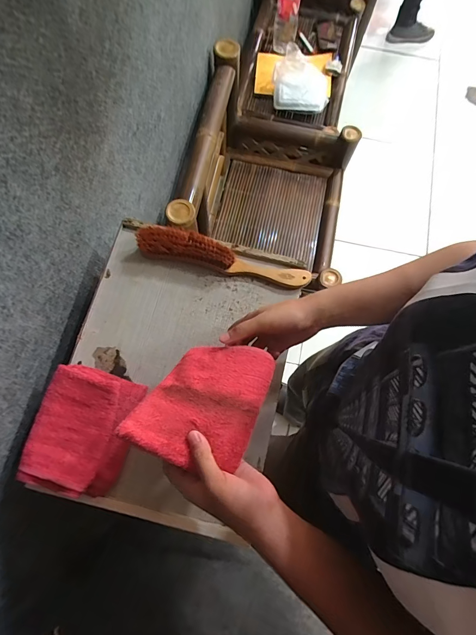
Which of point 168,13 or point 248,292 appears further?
point 168,13

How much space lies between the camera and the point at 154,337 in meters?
0.487

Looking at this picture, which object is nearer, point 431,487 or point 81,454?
point 431,487

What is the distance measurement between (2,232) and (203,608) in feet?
2.507

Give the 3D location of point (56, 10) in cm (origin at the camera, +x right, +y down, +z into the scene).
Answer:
(-20.0, -33.9, 36.8)

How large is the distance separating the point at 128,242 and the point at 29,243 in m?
0.144

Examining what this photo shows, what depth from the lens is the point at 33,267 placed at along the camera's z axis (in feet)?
1.362

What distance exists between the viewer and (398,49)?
1580 millimetres

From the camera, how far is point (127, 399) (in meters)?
0.441

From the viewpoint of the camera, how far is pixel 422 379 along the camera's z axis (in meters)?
0.238

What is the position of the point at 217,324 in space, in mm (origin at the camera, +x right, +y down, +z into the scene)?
(-30, 10, 493)

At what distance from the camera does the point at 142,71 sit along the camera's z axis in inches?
22.93

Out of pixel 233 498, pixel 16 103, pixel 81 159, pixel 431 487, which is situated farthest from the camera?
pixel 81 159

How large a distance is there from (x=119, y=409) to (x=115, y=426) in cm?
2.1

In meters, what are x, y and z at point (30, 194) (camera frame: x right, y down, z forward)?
(-0.241, -0.143, 0.385)

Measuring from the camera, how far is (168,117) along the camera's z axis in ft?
2.412

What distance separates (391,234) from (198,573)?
1848 millimetres

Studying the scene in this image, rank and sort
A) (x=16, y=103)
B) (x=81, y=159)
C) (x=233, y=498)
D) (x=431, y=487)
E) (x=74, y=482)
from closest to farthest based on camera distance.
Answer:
(x=431, y=487), (x=233, y=498), (x=16, y=103), (x=74, y=482), (x=81, y=159)

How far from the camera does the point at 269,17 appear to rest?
1.337 metres

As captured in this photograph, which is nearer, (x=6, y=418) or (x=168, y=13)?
(x=6, y=418)

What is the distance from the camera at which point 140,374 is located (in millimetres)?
469

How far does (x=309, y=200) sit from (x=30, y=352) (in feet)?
3.349

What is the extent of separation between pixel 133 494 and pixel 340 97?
4.411 ft
